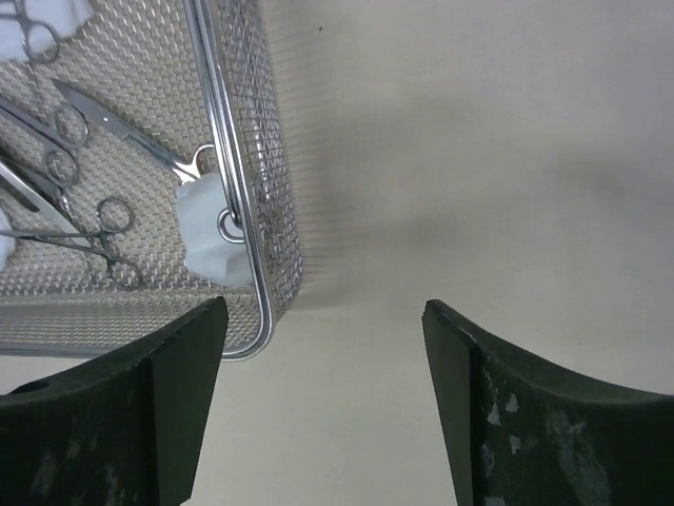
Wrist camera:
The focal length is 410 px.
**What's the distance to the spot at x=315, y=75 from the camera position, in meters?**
0.220 m

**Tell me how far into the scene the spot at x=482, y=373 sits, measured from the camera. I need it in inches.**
3.4 in

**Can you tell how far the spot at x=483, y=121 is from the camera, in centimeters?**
20.3 cm

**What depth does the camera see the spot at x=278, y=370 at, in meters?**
0.282 m

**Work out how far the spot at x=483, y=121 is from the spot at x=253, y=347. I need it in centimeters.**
15.8 cm

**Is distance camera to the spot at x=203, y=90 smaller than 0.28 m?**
Yes

